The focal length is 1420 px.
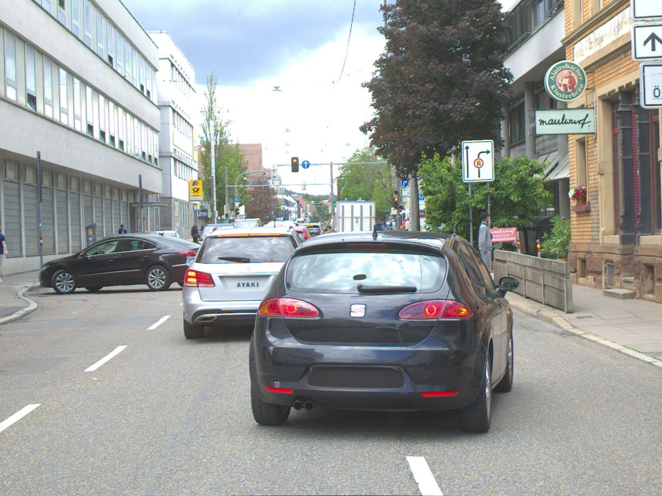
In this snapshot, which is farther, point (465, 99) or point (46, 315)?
point (465, 99)

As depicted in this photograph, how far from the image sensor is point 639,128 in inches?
1002

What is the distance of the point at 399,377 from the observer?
930cm

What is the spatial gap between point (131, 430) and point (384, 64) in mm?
39736

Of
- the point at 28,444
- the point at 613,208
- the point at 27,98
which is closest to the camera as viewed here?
the point at 28,444

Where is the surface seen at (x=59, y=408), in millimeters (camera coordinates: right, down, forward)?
(-2339, 1373, 12224)

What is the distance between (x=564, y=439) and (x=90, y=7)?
174 feet

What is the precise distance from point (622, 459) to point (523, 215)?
1278 inches

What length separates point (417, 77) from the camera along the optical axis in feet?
158

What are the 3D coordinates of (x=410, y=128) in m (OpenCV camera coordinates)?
(3.31, -4.94, 59.03)

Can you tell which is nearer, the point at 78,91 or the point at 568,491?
the point at 568,491

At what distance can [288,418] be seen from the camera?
10245mm

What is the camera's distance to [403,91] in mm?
48264

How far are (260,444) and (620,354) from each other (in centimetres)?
792

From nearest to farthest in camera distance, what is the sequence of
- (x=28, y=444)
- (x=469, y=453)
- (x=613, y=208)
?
(x=469, y=453), (x=28, y=444), (x=613, y=208)

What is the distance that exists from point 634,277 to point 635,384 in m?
12.1

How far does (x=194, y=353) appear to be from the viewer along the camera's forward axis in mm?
17120

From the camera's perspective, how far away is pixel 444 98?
47197 mm

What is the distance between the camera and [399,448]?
9593 millimetres

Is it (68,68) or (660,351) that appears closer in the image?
(660,351)

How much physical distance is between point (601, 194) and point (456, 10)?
2155 cm

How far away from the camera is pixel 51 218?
54586mm

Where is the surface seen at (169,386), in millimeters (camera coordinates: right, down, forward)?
(-1546, 1320, 13578)
